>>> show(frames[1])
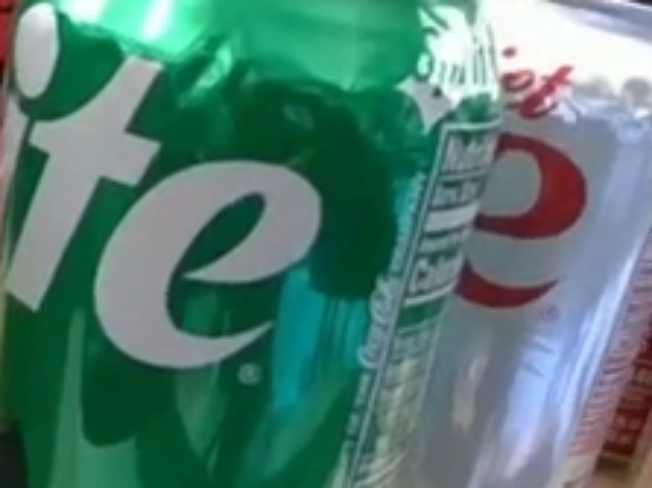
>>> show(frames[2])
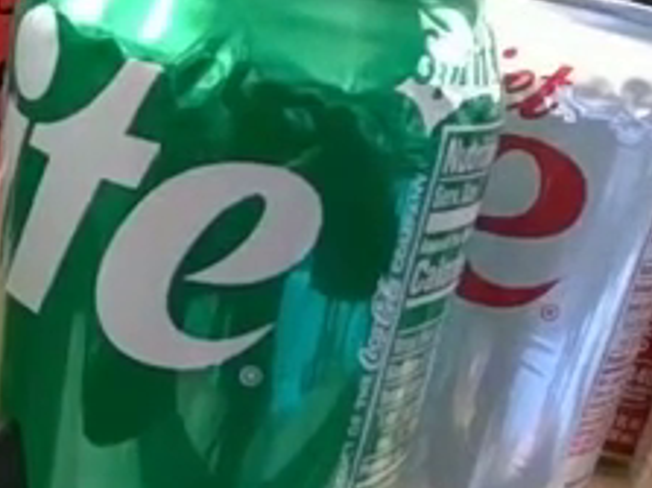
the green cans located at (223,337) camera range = 0.11m.
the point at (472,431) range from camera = 0.18m.
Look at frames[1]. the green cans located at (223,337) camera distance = 0.11m.
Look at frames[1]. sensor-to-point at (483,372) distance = 0.18m.
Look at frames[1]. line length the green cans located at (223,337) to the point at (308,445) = 0.02m.
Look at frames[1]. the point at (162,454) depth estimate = 0.12m.
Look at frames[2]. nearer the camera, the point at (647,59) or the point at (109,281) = The point at (109,281).
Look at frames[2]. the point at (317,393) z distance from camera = 0.12m.
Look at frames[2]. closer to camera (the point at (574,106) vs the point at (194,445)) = The point at (194,445).
